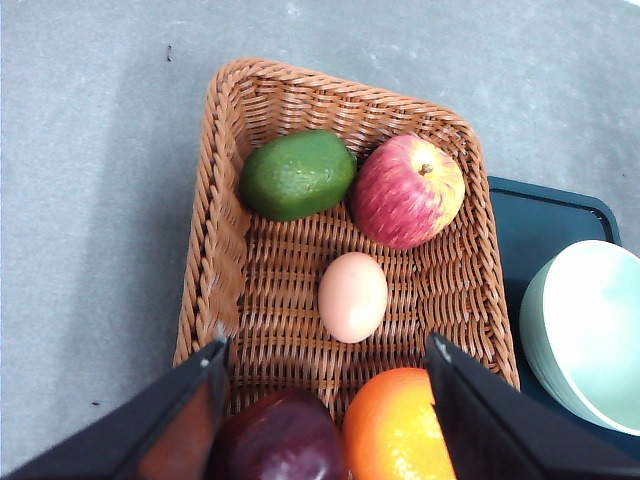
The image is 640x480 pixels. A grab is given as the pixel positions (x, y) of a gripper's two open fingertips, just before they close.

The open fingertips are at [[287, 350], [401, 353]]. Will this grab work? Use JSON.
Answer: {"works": false, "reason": "slips"}

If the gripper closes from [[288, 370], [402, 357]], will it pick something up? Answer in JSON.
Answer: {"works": false, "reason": "slips"}

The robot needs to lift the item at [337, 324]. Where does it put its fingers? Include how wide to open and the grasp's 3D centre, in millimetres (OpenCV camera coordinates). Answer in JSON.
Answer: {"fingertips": [[287, 297], [392, 293]], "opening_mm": 76, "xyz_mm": [6, 38, 305]}

